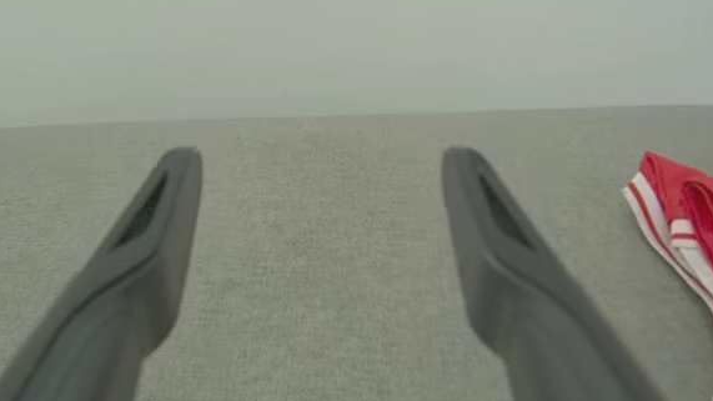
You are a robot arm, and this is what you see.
Say whether pixel (66, 244) sits closer to the lens than pixel (597, 85) does.
=> yes
Let me know whether pixel (8, 220) is farther from the camera than 19 inches.
=> no
What is the true 3D distance from pixel (8, 220) to pixel (151, 148)? In inches, please.
=> It comes to 4.7 inches.
What's the camera depth reading for pixel (403, 389)? In inches, please.
=> It's 10.4 inches away.
Which is the more faraway one, pixel (28, 319) or pixel (342, 24)?
=> Pixel (342, 24) sits farther back.
